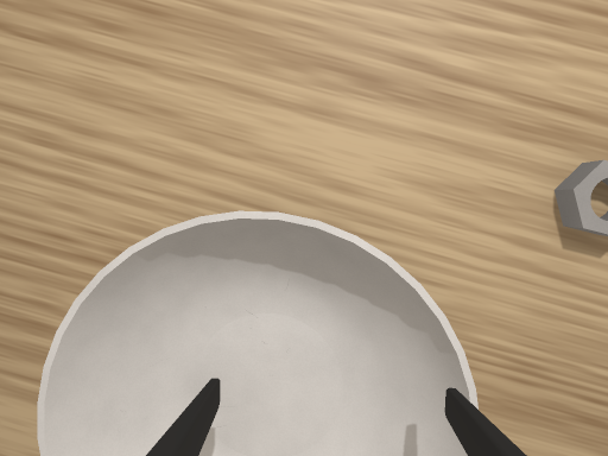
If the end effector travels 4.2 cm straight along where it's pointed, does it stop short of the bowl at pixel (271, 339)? Yes
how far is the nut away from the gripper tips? My estimate: 14.3 cm.
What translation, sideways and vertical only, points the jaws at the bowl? Go 2.8 cm to the left and 0.2 cm up.
